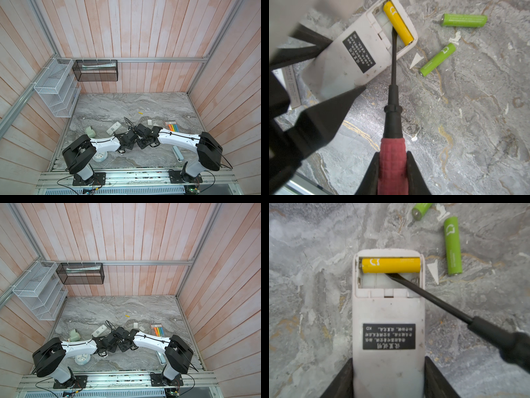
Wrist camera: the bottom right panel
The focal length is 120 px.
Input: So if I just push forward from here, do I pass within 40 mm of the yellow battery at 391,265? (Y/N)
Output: N
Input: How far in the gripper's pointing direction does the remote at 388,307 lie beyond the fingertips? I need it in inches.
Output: 0.3
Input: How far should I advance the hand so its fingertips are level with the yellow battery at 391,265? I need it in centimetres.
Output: 2.2
